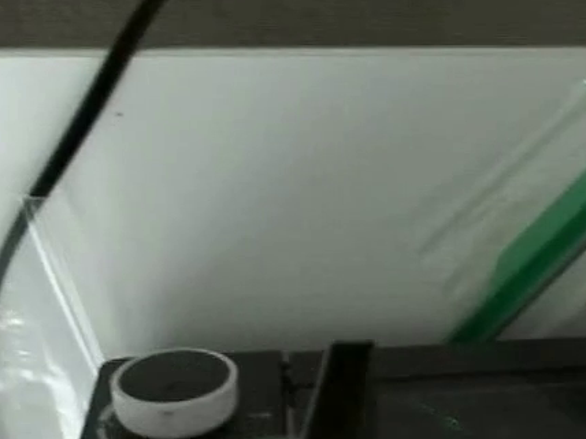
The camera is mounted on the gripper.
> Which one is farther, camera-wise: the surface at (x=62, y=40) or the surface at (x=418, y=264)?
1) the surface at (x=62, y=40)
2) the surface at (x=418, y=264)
1
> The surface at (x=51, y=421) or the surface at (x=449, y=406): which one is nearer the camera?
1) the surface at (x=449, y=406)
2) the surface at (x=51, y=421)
1
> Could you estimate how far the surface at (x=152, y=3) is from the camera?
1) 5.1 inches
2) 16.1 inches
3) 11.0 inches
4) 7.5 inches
2
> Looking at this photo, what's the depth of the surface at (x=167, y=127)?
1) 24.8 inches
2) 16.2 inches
2
